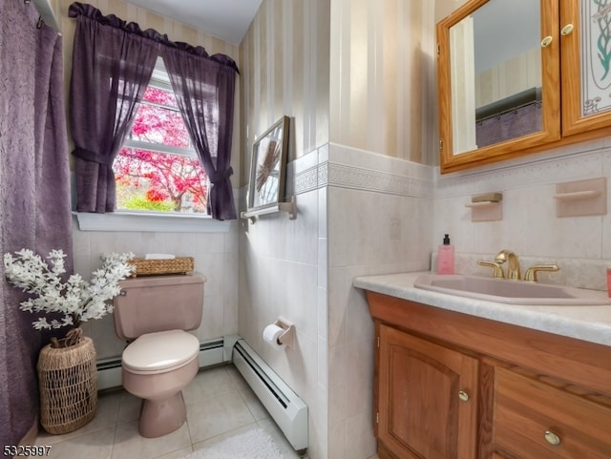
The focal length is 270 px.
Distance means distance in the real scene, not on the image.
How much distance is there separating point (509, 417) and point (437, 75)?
1508 millimetres

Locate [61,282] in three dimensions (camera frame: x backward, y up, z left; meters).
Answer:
(-1.57, -0.31, 1.42)

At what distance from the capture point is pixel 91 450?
1.33 m

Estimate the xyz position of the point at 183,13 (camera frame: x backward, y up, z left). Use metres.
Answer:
(-1.98, 1.59, 0.90)

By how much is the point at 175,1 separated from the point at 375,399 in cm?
275

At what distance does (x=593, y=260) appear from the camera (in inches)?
38.7

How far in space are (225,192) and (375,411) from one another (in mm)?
1736

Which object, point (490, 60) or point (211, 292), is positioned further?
point (211, 292)

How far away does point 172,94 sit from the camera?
2.16 metres

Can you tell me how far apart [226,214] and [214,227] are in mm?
162

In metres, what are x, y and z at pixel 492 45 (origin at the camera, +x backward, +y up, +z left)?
(-1.24, 0.85, -0.86)

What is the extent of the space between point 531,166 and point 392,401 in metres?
1.17

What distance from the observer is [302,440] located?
1.27 meters

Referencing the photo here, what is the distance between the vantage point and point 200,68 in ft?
6.89

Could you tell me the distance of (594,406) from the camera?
619 mm

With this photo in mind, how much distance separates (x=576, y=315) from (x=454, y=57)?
51.3 inches

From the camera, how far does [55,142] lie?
1.57m

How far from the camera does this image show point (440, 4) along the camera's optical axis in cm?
149

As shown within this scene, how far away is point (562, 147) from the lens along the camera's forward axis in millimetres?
1054

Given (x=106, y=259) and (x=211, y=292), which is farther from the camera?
(x=211, y=292)

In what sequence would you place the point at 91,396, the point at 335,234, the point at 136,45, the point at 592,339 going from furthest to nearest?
the point at 136,45 > the point at 91,396 > the point at 335,234 > the point at 592,339

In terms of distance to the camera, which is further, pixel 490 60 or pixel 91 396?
pixel 91 396

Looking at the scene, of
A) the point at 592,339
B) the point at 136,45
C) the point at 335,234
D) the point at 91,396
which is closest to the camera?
the point at 592,339
